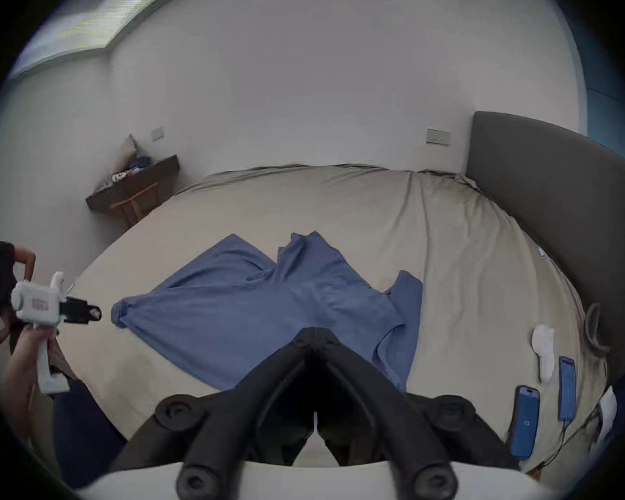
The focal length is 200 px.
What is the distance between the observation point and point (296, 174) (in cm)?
111.9

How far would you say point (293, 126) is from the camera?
3.668ft

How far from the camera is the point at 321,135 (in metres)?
1.14

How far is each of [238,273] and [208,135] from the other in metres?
1.30

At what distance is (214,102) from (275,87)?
0.46m

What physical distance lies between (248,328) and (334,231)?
380mm

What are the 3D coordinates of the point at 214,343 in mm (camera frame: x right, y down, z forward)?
(-191, 182, 328)

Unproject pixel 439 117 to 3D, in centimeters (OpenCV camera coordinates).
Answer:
(81.2, -85.1, 90.7)

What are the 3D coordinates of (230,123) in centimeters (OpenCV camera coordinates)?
(-57.8, -88.6, 113.0)

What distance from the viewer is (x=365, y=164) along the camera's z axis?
1.21 m

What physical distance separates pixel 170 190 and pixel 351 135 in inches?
65.14

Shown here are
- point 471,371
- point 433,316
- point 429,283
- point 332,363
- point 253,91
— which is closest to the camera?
point 332,363

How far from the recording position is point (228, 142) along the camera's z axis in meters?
1.22

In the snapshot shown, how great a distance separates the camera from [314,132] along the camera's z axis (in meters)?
1.13

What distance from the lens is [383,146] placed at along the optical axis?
3.656ft

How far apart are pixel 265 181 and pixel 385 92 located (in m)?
0.92

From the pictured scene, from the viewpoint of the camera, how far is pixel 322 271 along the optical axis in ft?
1.55

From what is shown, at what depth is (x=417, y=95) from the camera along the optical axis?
85.7 cm

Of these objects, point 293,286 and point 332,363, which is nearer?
point 332,363

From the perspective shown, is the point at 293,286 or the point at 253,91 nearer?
the point at 293,286

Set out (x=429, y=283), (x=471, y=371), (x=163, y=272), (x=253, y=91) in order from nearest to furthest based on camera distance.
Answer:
(x=471, y=371)
(x=429, y=283)
(x=163, y=272)
(x=253, y=91)

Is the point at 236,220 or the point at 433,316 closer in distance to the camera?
the point at 433,316

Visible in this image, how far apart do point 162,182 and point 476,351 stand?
190.9cm
